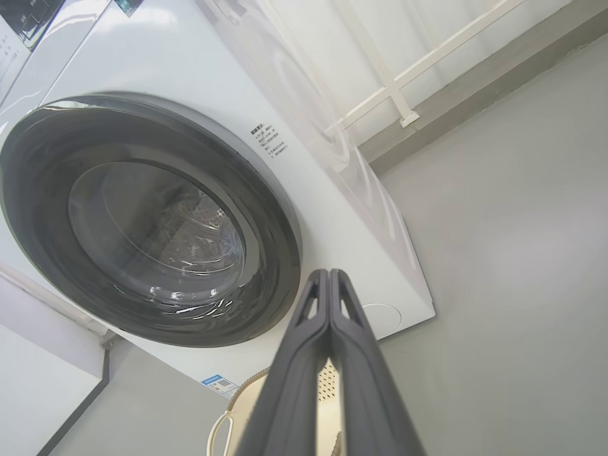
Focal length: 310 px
- Looking at this photo, what's the depth of pixel (44, 333) (inches)?
- Around 66 inches
- Looking at this photo, what's the depth of pixel (280, 156) (inches)?
- Around 18 inches
- Looking at this photo, what's the depth of pixel (201, 330) (inches)?
- Around 24 inches
- Looking at this photo, what's the depth of pixel (4, 282) (inches)?
- Around 70 inches
